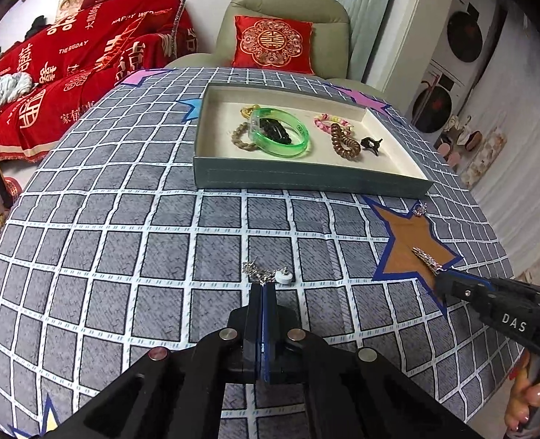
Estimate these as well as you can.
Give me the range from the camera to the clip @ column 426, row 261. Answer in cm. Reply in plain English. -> Maybe 19 centimeters.
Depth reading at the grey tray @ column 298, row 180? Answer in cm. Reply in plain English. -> About 21 centimeters.
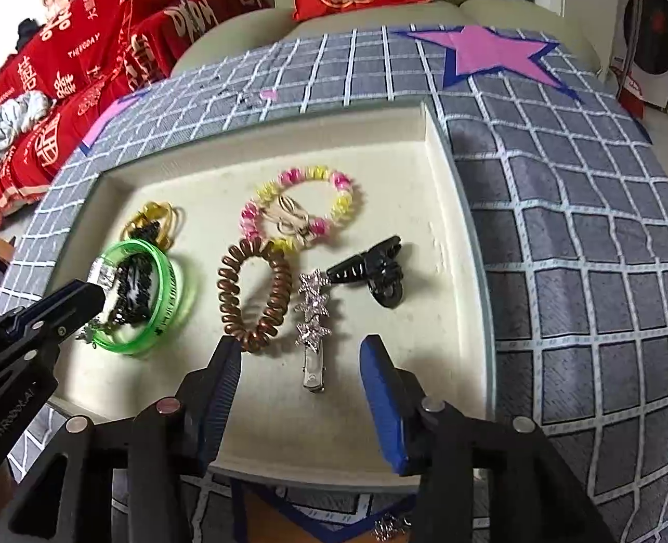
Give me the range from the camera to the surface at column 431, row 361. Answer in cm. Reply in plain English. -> Maybe 14 centimeters.
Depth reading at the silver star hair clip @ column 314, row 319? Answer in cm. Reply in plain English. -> About 16 centimeters.
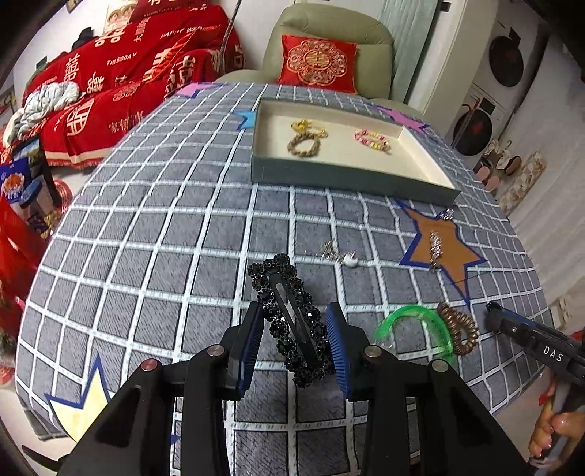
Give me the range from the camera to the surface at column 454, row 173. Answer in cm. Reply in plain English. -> Maybe 37 centimeters.
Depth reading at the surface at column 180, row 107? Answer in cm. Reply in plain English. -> About 35 centimeters.
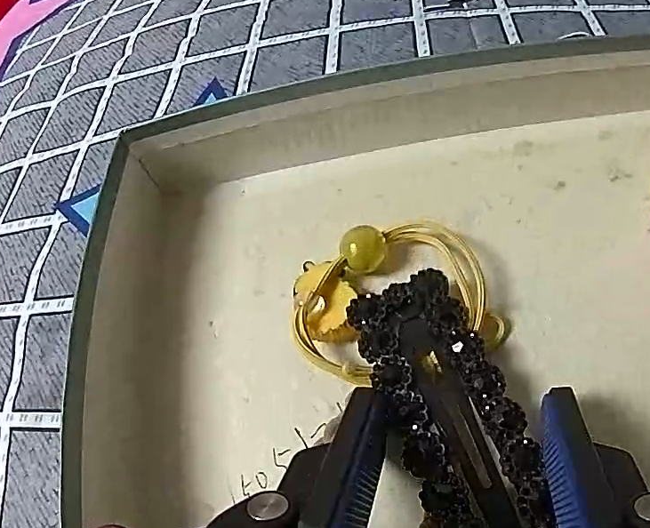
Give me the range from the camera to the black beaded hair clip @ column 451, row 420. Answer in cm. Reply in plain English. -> Maybe 12 centimeters.
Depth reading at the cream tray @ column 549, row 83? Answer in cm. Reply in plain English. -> About 16 centimeters.
